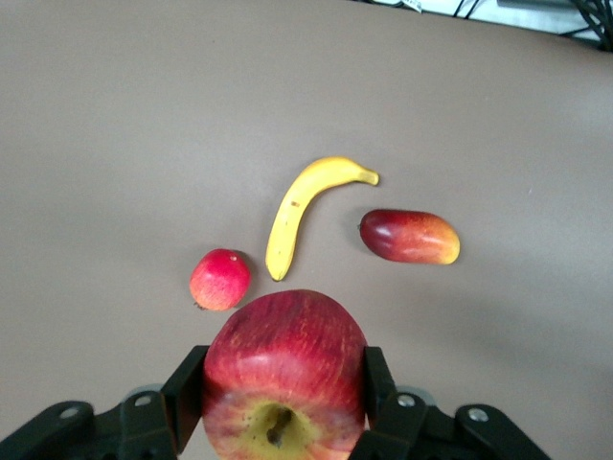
What's the grasp width for the small round red apple at x=220, y=280 in centimeters? Roughly is fine. Digits only.
8

How far into the scene is the small round red apple at x=220, y=280, counting from the camera in centimeters? Roughly is fine. Digits only.
46

i need the depth for the streaked red apple at x=283, y=397
Answer in centimeters. Roughly is fine. Digits only.
13

What depth does the camera see the banana at in centimeters? Roughly is fine. Digits only.
46

